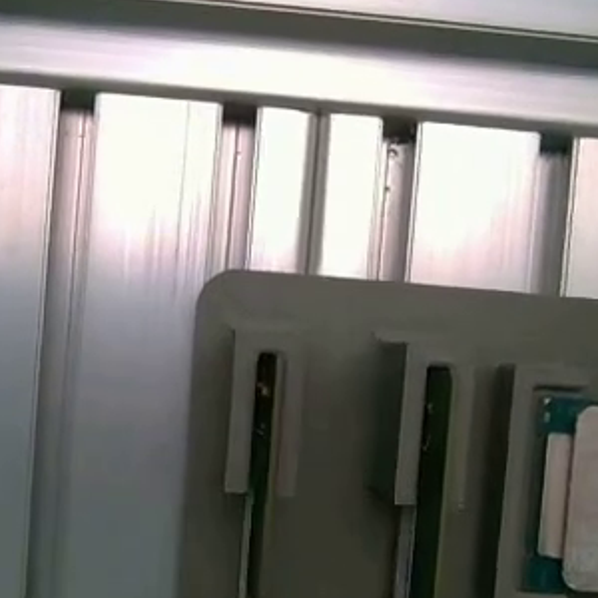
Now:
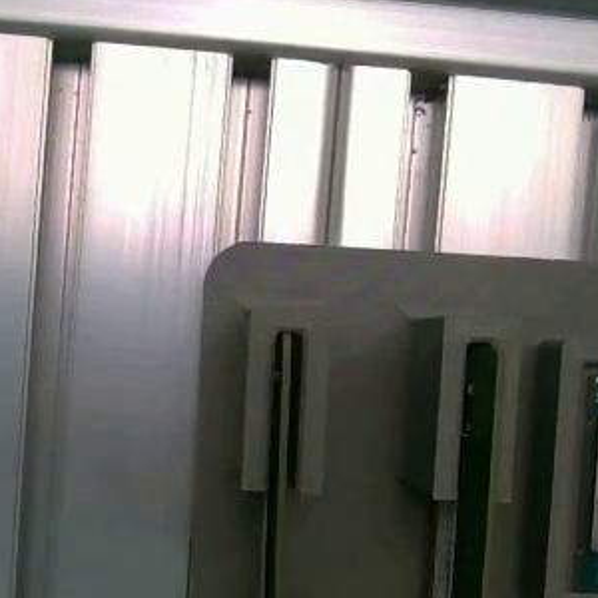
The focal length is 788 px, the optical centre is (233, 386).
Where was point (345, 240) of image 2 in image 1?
[324, 268]
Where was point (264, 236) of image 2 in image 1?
[250, 264]
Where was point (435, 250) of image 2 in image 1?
[404, 278]
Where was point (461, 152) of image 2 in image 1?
[428, 192]
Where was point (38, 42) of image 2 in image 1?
[47, 93]
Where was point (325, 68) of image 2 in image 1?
[306, 116]
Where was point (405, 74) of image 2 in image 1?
[377, 121]
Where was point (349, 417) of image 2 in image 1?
[324, 431]
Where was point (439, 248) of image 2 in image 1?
[408, 276]
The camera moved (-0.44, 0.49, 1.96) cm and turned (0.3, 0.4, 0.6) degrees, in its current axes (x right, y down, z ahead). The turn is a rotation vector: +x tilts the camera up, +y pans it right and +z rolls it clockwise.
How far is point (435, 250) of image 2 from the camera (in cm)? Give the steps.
Same point in image 1: (404, 278)
Lens distortion: small
With the camera's turn undone = (404, 278) rotated by (-0.3, -0.4, -0.6) degrees = (397, 281)
Parallax in x = 397 - 435 = -38 px
Pixels from centre = 397 - 233 = 164 px
Depth = (focal length * move right - pixels from centre * move ahead) / parallax = (788 * (-0.44) - 164 * 1.96) / (-38) = (-346.72 - 321.44) / (-38) = -668.16 / (-38) = 17.6 cm
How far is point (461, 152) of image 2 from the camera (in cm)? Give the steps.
Same point in image 1: (428, 192)
Lens distortion: small
With the camera's turn undone = (428, 192) rotated by (-0.3, -0.4, -0.6) degrees = (420, 195)
Parallax in y = 195 - 152 = 43 px
Pixels from centre = 195 - 386 = -191 px
Depth = (focal length * move down - pixels from centre * move ahead) / parallax = (788 * 0.49 - (-191) * 1.96) / 43 = (386.12 - (-374.36)) / 43 = 760.48 / 43 = 17.7 cm
